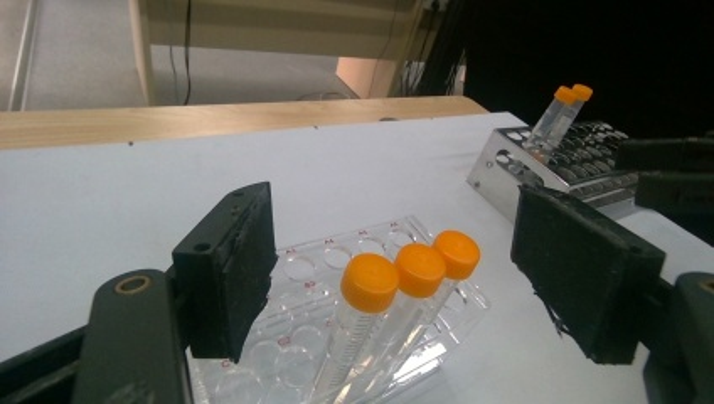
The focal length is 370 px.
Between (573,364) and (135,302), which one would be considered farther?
(573,364)

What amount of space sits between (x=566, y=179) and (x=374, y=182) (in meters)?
0.187

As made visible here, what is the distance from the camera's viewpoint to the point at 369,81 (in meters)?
2.142

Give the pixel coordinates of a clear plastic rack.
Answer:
(329,335)

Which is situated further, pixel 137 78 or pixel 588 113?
pixel 137 78

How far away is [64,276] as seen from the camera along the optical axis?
23.2 cm

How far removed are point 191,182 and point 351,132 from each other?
209 millimetres

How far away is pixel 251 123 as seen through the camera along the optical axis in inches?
18.22

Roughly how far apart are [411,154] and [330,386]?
334 millimetres

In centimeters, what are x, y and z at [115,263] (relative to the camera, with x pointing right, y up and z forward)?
(-16.4, -4.2, 24.7)

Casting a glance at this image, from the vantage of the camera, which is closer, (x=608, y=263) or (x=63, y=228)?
(x=608, y=263)

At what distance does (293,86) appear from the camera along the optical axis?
2150mm

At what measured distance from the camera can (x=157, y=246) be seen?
0.266 meters

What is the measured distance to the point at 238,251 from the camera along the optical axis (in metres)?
0.075

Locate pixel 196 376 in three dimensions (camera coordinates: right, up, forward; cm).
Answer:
(-6.3, -6.8, 14.2)

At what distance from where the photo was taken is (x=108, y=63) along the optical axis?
1800mm

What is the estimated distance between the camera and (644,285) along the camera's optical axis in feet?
0.228

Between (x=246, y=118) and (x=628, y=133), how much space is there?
105.5 cm
